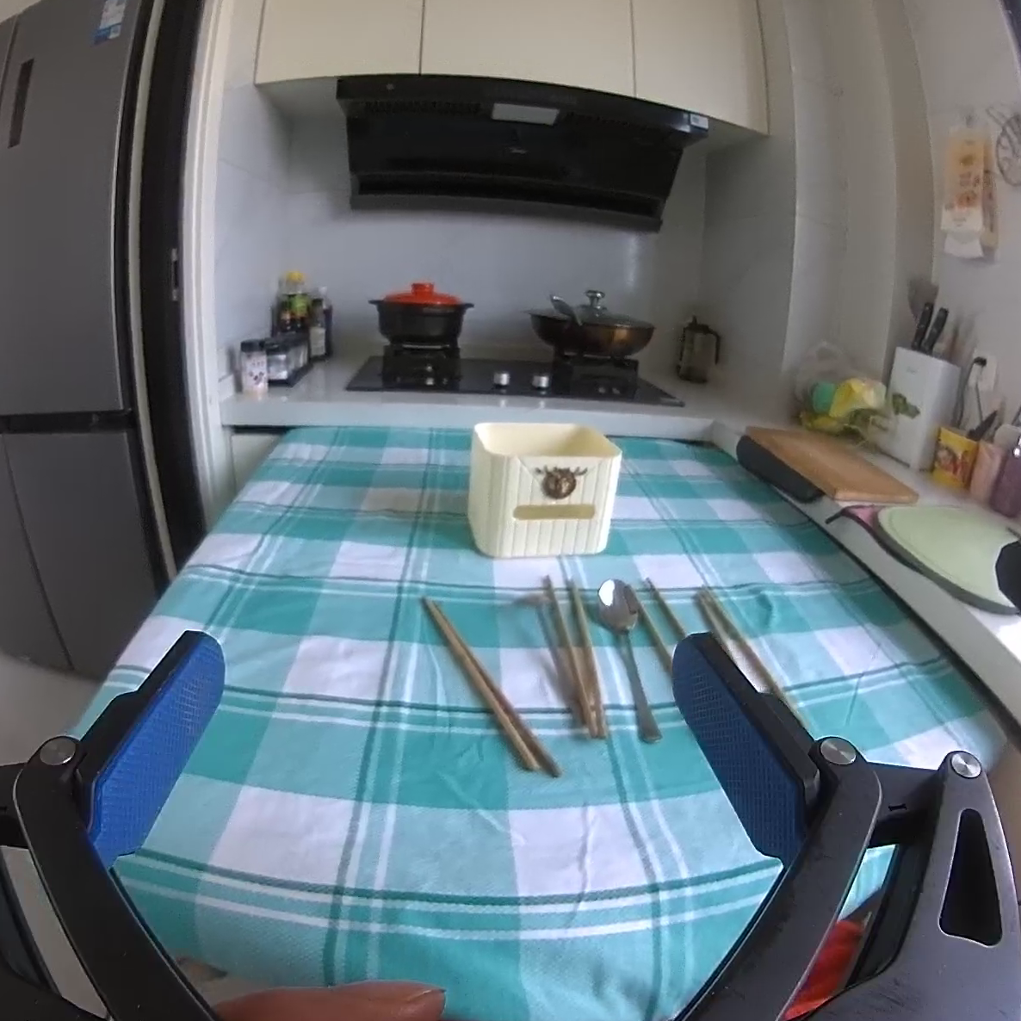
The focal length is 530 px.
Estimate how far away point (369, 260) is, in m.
1.437
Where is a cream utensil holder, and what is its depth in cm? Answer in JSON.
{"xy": [544, 484], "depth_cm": 57.4}
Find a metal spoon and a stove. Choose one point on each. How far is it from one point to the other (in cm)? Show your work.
Metal spoon: pixel (615, 597), depth: about 50.6 cm
Stove: pixel (405, 367), depth: about 121.9 cm
Offset across the image: about 46.8 cm
Depth offset = 121.9 - 50.6 = 71.3 cm
Straight-line distance = sqrt(offset across the image^2 + depth offset^2) = sqrt(46.8^2 + 71.3^2) = 85.3 cm
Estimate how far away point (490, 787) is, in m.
0.318
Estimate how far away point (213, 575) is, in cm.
53.8
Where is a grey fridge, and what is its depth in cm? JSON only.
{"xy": [32, 414], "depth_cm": 93.2}
